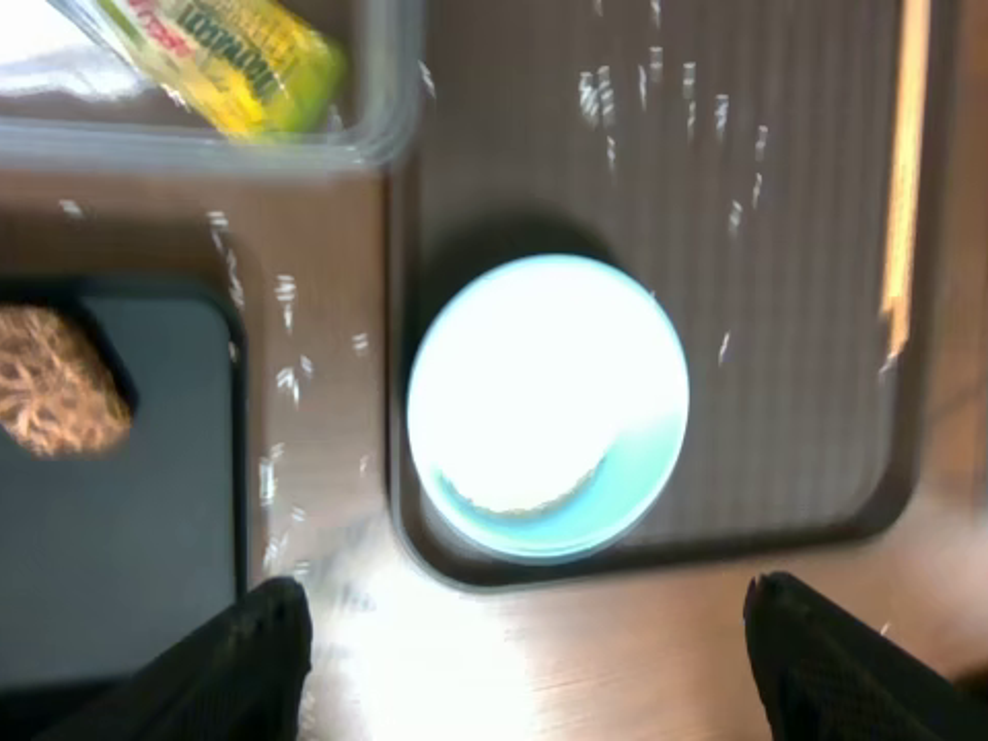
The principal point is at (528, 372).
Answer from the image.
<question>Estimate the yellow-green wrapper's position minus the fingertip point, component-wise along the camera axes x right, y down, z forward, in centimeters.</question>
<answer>-11.5, -15.2, 16.0</answer>
